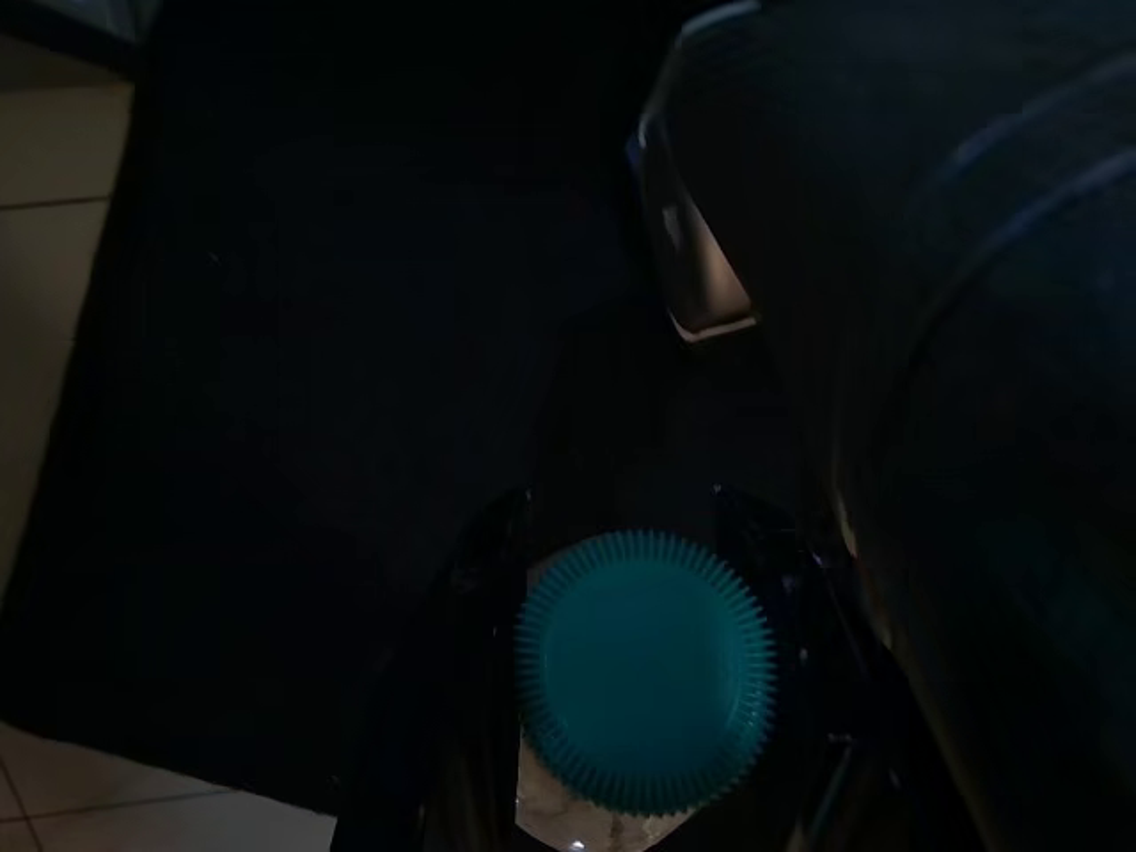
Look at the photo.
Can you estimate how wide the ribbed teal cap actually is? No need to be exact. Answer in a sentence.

Side to side, the width of the ribbed teal cap is about 1 in.

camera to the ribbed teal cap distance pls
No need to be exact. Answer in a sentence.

Seen from the camera, the ribbed teal cap lies at a depth of 3 in.

